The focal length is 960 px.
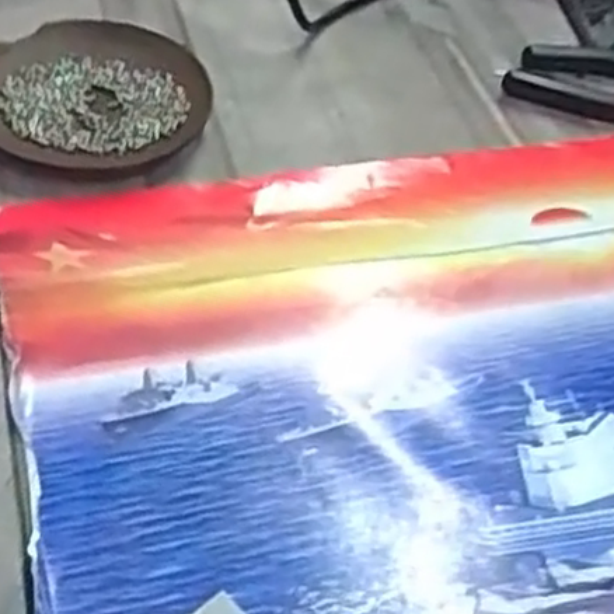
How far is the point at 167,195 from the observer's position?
44.4cm

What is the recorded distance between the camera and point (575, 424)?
0.377 metres

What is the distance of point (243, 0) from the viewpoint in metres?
0.576

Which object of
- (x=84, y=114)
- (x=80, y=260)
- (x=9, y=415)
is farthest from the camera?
(x=84, y=114)

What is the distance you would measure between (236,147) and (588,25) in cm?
23.8

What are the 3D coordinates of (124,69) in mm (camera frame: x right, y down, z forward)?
(-93, -121, 492)

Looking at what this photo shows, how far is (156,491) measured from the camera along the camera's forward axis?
33.9cm

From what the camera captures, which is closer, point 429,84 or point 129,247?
point 129,247

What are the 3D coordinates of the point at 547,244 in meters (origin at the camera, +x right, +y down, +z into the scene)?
(0.110, -0.029, 0.442)

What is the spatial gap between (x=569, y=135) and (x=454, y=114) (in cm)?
6.3

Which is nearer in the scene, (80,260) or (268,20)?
(80,260)

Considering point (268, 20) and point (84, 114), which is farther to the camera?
point (268, 20)

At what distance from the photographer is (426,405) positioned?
0.378 m

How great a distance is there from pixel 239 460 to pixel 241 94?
23.0cm

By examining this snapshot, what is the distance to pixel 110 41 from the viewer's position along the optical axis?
50.4cm

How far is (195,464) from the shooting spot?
1.142ft

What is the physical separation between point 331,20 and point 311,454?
0.299 meters

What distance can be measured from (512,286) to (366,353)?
80mm

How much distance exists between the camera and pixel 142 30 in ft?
1.659

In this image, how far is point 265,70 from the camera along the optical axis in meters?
0.515

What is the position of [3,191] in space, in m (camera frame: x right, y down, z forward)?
(-0.139, -0.053, 0.441)

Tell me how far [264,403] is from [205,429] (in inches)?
1.02

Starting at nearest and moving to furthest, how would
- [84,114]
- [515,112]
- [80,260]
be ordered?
1. [80,260]
2. [84,114]
3. [515,112]
